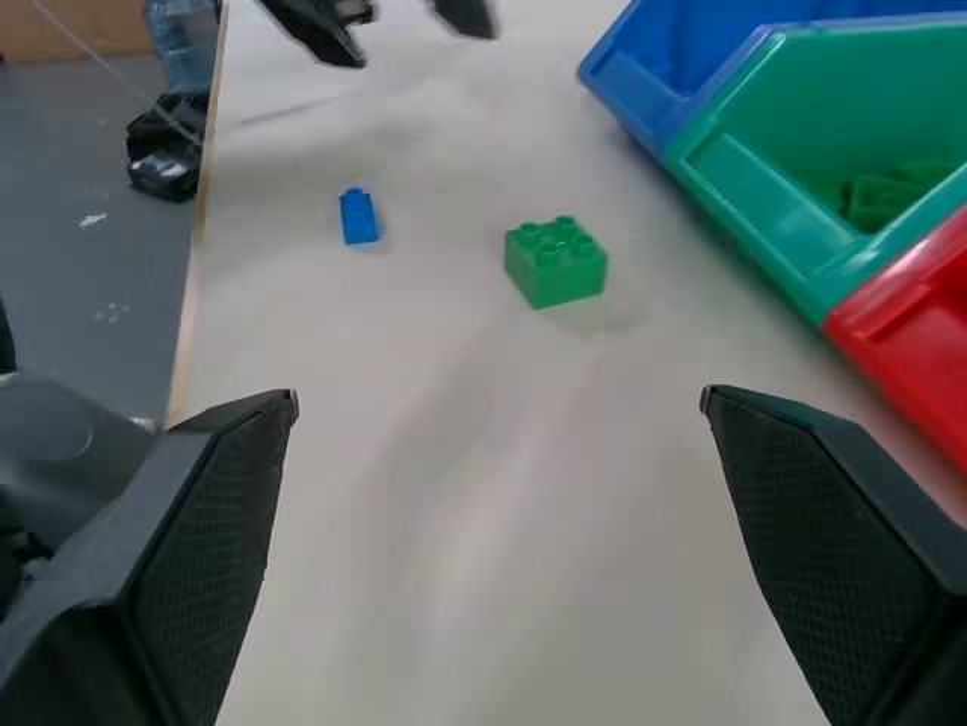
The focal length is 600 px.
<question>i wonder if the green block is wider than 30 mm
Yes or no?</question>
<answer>yes</answer>
